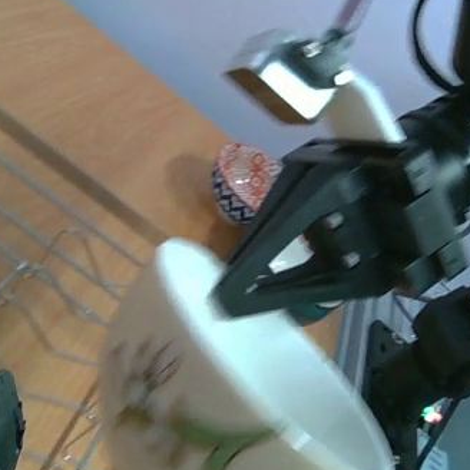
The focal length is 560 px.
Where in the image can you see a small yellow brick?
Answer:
can't see any small yellow brick
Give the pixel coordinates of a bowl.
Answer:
(224,413)
